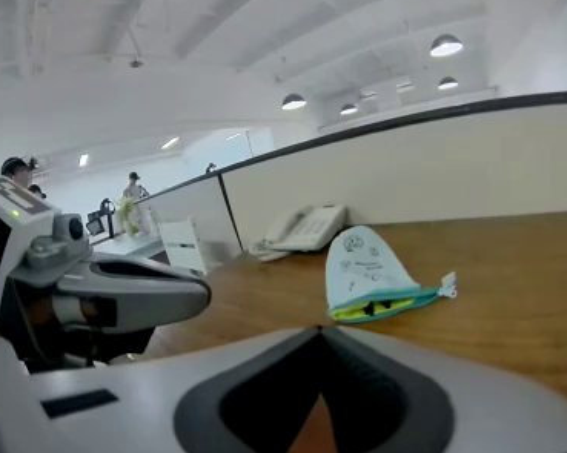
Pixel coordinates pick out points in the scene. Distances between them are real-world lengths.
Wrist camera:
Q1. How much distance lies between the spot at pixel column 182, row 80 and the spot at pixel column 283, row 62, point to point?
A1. approximately 210.5 cm

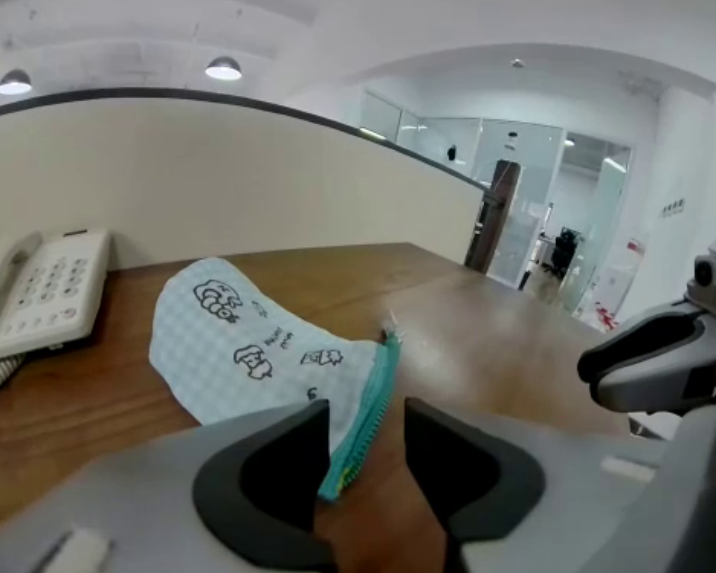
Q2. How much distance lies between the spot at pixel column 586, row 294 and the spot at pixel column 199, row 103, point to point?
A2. approximately 346.5 cm

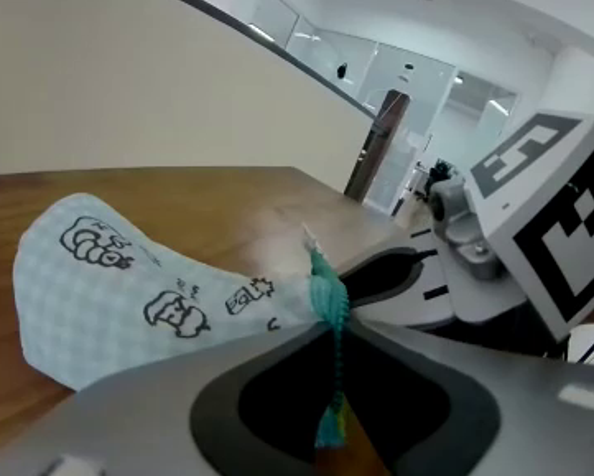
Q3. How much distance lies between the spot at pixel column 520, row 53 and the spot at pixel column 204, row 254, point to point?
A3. approximately 407.6 cm

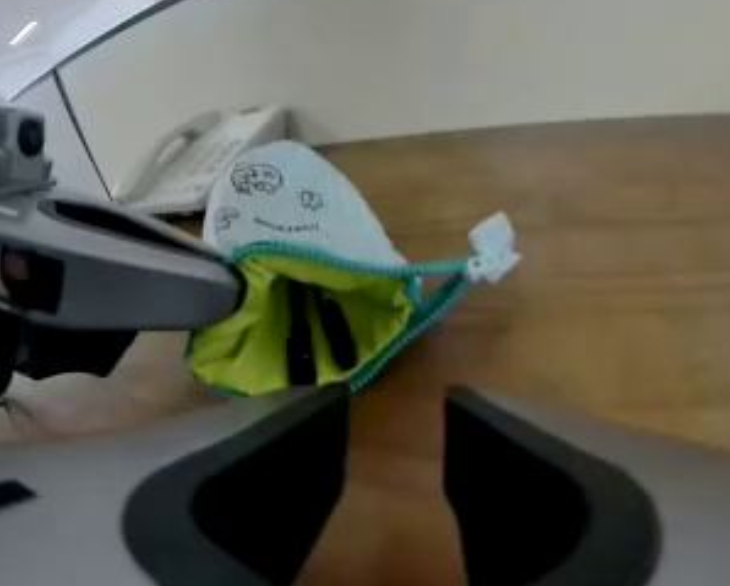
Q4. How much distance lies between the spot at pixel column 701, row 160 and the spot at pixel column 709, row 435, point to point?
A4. approximately 26.7 cm

